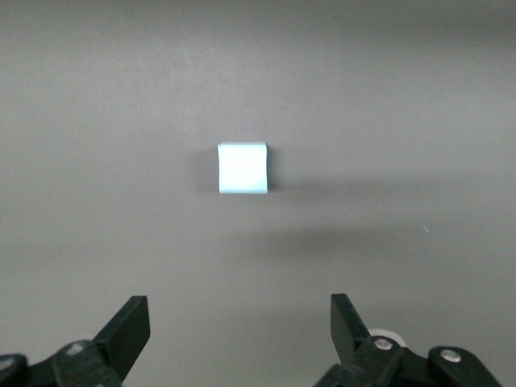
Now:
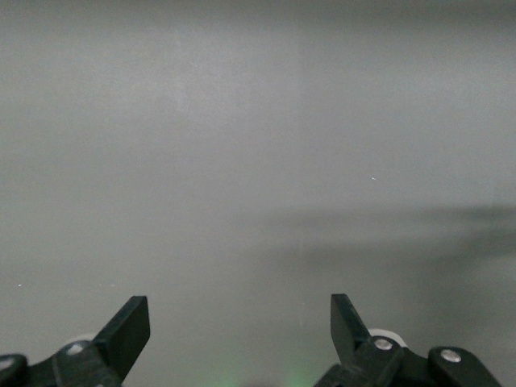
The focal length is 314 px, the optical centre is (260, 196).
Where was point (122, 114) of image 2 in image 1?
[119, 149]
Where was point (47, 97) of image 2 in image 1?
[25, 127]
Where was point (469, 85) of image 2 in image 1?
out of view
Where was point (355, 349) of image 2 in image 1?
on the gripper
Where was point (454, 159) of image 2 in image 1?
out of view
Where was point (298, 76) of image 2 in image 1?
[340, 103]
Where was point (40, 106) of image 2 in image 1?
[16, 139]
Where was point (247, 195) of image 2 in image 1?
[272, 247]
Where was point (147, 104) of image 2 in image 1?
[150, 137]
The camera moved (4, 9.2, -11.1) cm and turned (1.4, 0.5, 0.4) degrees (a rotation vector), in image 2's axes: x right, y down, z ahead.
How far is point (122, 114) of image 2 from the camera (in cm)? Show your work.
In image 1: (119, 149)
Lens distortion: small
Without the rotation = (119, 149) rotated by (-1.4, -0.5, -0.4) degrees = (116, 158)
Shift in y = 158 - 114 = 44 px
Pixels from centre = 158 - 196 = -38 px
Depth = (focal length × move down - pixels from centre × move ahead) / shift = (314 × 9.2 - (-38) × (-11.1)) / 44 = (2888.8 - 421.8) / 44 = 2467 / 44 = 56.1 cm
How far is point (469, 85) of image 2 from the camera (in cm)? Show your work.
In image 1: out of view, so can't triangulate
Depth by eye ≈ 55.3 cm
